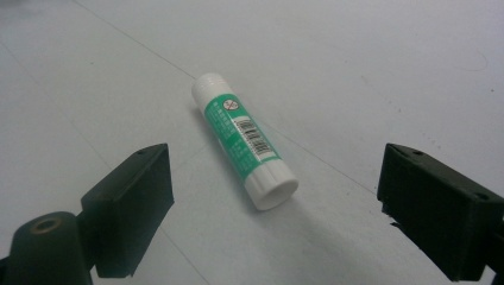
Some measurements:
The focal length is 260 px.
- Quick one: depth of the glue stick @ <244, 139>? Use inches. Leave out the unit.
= 5.5
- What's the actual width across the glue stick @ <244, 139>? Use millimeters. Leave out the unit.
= 24
